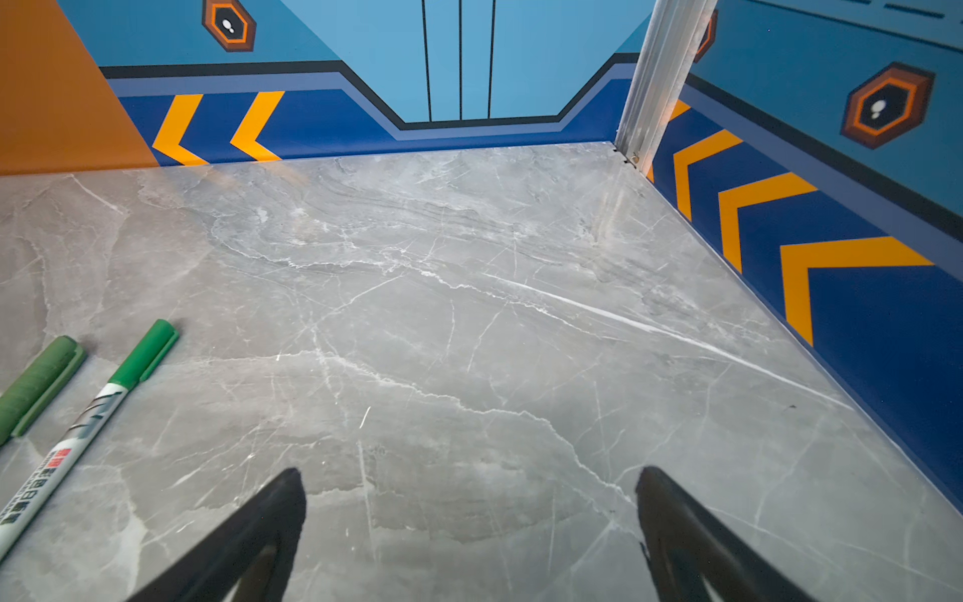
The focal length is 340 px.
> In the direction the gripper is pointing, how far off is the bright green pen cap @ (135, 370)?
The bright green pen cap @ (135, 370): 9.1 cm.
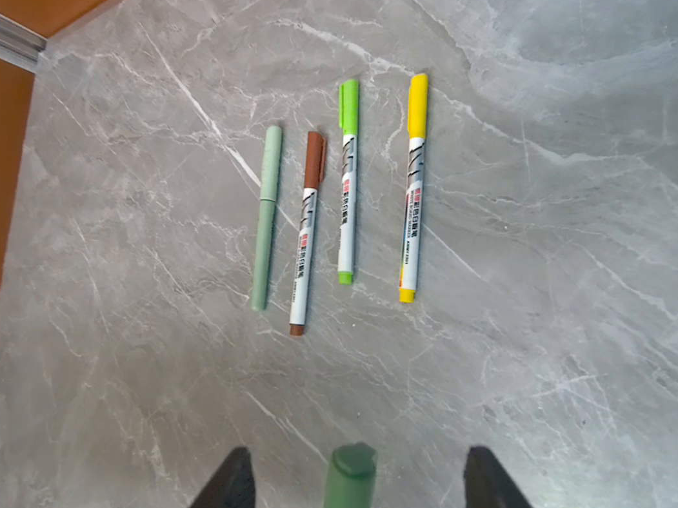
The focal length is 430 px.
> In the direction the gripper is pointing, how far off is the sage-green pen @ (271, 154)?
The sage-green pen @ (271, 154): 27.4 cm.
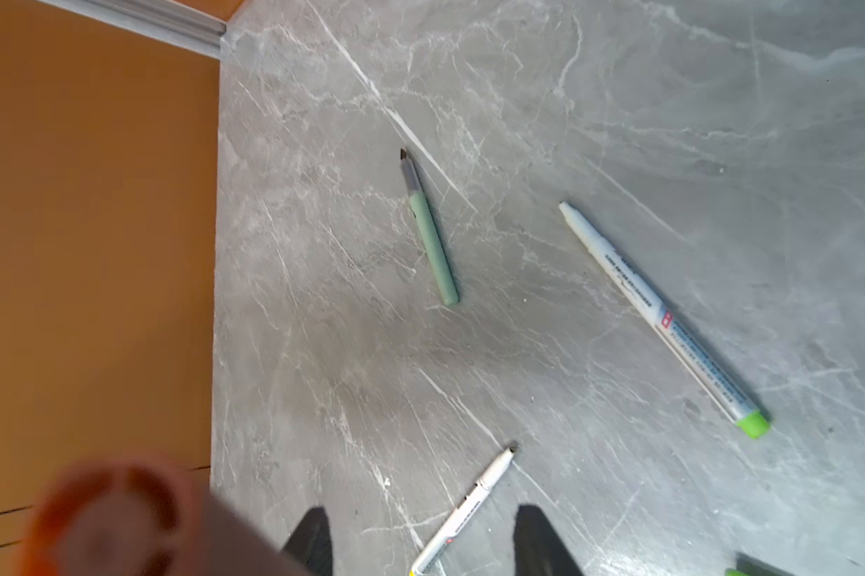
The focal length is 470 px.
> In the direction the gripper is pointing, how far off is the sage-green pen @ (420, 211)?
The sage-green pen @ (420, 211): 24.9 cm.
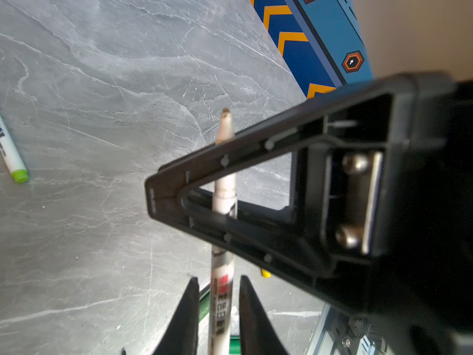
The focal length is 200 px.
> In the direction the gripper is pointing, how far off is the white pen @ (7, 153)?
The white pen @ (7, 153): 9.7 cm.
